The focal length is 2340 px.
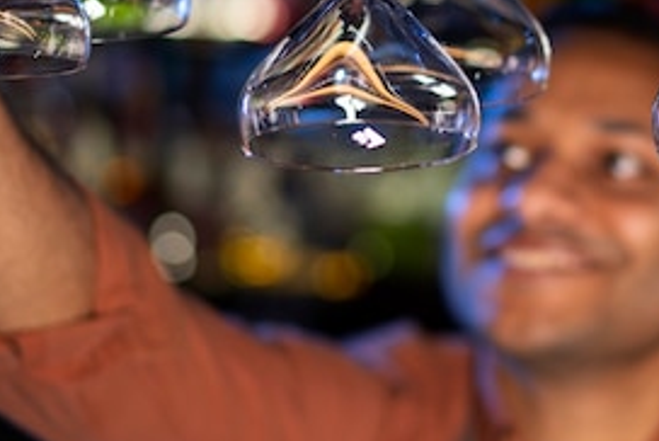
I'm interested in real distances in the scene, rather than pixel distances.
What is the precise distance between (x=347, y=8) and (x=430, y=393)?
1.28 meters

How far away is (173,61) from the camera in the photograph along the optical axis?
12.5 ft

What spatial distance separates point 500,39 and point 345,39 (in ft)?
0.76

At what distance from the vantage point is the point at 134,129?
3.87 metres

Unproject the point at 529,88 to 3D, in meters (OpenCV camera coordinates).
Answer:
(0.11, -0.08, 1.33)

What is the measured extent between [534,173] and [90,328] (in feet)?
1.75

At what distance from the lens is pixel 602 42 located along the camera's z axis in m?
2.28

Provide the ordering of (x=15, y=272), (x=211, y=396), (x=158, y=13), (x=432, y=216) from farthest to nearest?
(x=432, y=216) → (x=211, y=396) → (x=15, y=272) → (x=158, y=13)

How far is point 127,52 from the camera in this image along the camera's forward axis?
3.80 m

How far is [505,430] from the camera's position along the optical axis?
2286 mm

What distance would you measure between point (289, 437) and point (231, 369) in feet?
0.33

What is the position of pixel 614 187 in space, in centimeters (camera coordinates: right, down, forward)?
(28, -3, 226)

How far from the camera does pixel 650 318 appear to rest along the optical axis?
2247mm

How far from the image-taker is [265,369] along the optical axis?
87.8 inches

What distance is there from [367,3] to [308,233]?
106 inches

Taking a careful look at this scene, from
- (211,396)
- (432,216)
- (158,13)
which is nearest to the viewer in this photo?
(158,13)

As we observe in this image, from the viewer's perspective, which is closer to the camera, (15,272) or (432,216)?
(15,272)

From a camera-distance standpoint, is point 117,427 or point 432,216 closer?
point 117,427

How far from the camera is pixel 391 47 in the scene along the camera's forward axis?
1.10 m

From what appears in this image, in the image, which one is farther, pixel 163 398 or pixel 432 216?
pixel 432 216

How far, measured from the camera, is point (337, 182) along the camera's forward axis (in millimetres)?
3734

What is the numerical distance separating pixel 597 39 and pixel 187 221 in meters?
1.65

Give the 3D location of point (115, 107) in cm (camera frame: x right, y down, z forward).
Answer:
(-35, -18, 387)
